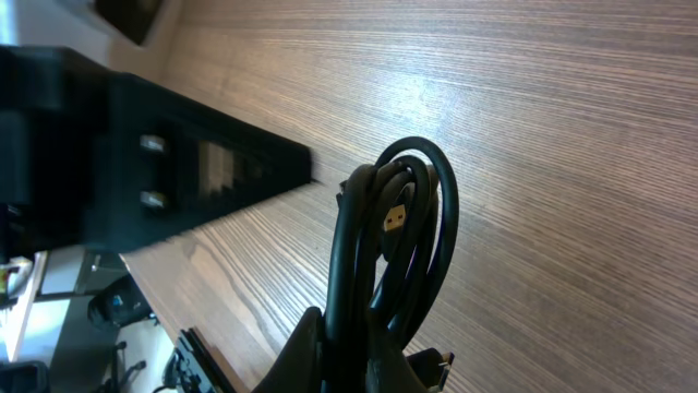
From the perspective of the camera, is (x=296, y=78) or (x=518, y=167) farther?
(x=296, y=78)

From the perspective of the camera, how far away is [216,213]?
0.461ft

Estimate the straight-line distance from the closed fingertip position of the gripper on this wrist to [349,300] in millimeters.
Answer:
15

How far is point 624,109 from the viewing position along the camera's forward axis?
24.7 centimetres

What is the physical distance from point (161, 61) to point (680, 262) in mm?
858

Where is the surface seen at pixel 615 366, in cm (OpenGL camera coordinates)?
(18.0, -11.4, -23.3)

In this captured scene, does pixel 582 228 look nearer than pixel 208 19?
Yes

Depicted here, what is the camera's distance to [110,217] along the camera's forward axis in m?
0.13

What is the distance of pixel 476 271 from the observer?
0.974ft

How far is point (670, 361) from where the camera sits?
0.22 metres

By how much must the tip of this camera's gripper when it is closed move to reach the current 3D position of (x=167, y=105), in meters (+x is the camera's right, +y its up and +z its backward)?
(-0.066, 0.068, -0.036)

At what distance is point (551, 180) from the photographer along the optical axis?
0.27 meters

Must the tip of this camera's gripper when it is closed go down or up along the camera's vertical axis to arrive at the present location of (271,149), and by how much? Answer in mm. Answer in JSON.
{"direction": "up", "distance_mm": 54}

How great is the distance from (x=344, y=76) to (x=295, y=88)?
8.4cm

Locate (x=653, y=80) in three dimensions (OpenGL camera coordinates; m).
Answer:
(0.210, 0.078, -0.239)

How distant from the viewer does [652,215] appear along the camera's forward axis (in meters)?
0.23

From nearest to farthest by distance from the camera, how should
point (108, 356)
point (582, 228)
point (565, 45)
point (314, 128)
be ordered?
point (582, 228), point (565, 45), point (314, 128), point (108, 356)

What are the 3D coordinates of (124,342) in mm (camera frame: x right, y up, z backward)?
(-1521, -1012, -2416)

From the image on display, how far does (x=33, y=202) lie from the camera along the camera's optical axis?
11.2 cm

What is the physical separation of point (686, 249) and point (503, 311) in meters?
0.12

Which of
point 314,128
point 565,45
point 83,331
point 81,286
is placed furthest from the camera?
point 83,331

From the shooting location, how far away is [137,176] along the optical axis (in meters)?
0.13

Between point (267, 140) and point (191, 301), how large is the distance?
51.4 cm

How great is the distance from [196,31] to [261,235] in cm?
45.2

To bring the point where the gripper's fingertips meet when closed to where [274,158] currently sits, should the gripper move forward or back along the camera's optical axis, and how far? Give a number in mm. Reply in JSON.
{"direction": "forward", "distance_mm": 51}

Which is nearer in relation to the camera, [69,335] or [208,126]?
[208,126]

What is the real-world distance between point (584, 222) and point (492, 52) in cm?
16.2
